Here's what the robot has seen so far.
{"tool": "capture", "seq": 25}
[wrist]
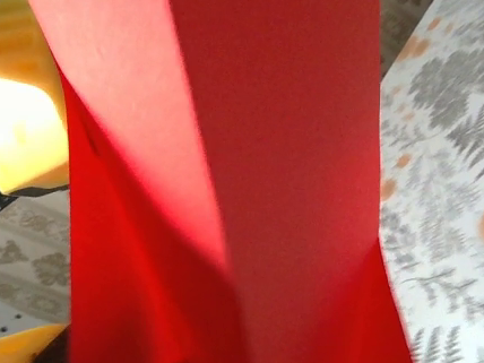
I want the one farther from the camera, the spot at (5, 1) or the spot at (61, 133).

the spot at (5, 1)

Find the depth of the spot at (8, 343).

8.6 cm

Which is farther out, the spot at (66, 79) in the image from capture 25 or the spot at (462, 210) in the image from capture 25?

the spot at (462, 210) in the image from capture 25

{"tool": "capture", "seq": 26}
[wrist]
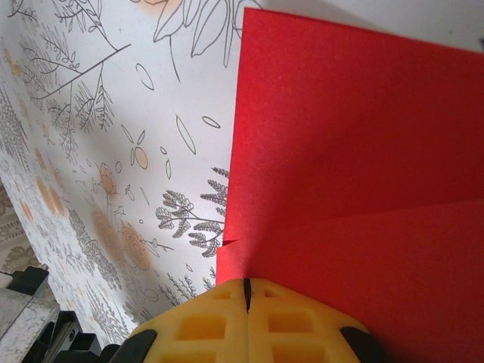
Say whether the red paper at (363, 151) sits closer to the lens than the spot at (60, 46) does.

yes

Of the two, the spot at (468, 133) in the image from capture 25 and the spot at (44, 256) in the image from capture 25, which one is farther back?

the spot at (44, 256) in the image from capture 25

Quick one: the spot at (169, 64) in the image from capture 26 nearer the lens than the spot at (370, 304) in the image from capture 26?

no

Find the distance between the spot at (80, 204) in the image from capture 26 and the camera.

20.7 cm

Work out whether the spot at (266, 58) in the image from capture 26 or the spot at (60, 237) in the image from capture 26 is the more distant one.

the spot at (60, 237) in the image from capture 26

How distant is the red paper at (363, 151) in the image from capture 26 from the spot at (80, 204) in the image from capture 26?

20.6 cm

